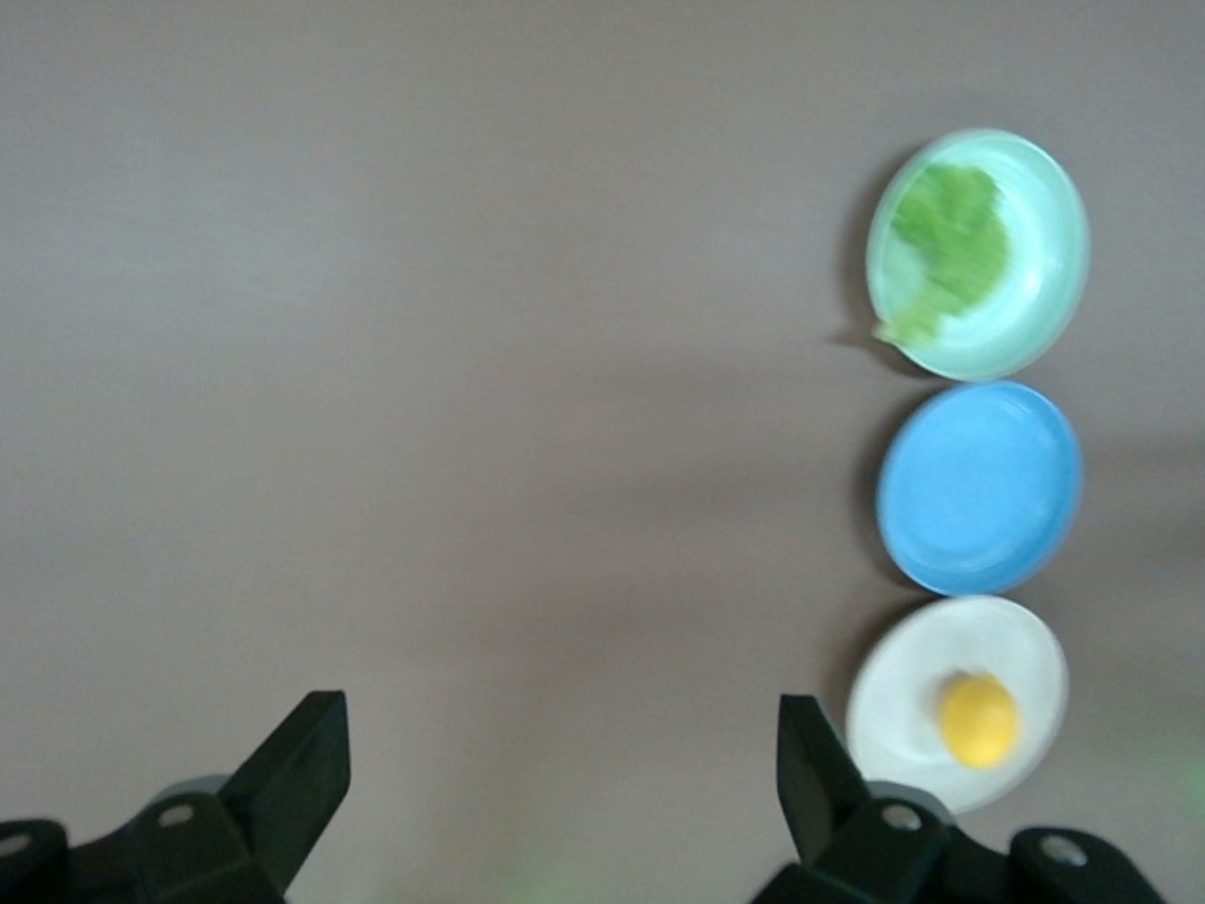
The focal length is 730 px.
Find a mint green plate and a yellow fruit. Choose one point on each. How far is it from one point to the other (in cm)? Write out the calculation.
Mint green plate: at (985, 343), depth ~ 63.3 cm
Yellow fruit: at (981, 716), depth ~ 66.4 cm
Difference across the image ~ 33.7 cm
Depth difference = 66.4 - 63.3 = 3.1 cm
Total distance = sqrt(difference across the image**2 + depth difference**2) = sqrt(33.7**2 + 3.1**2) = 33.8 cm
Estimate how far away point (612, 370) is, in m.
0.587
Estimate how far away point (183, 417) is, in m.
0.535
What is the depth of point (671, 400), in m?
0.601
